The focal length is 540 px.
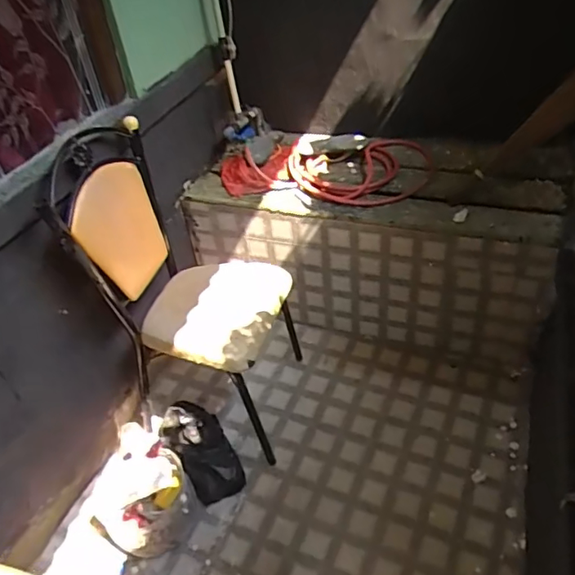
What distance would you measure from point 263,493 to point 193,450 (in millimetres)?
248

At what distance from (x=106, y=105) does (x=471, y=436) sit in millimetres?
1502

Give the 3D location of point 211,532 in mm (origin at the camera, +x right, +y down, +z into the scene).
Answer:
(-221, 709, 1577)

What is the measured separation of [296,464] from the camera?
5.639ft

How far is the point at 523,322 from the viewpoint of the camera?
1792 mm

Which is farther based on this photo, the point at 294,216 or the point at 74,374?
the point at 294,216

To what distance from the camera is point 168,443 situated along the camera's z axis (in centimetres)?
163.2

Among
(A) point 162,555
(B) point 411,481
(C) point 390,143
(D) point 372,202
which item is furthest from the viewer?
(C) point 390,143

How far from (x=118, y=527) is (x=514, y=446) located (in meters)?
1.221

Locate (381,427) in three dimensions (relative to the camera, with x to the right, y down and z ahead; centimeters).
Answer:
(31.0, 46.4, 180.1)

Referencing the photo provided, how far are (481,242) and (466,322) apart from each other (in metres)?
0.336

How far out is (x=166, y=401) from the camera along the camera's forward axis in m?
1.948

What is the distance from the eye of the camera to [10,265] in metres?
1.250

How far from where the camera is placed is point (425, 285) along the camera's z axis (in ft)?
6.036

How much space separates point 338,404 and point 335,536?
0.451m

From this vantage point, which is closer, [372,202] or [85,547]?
[85,547]

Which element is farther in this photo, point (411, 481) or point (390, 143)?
point (390, 143)

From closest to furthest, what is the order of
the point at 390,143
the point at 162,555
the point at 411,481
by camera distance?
the point at 162,555
the point at 411,481
the point at 390,143

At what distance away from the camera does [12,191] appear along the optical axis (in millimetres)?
1228

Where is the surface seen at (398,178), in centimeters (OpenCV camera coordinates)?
(38.5, -38.0, 189.3)

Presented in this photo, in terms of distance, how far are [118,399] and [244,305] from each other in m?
0.585

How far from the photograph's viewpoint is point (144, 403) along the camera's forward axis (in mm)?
1847

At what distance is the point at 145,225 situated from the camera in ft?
4.934
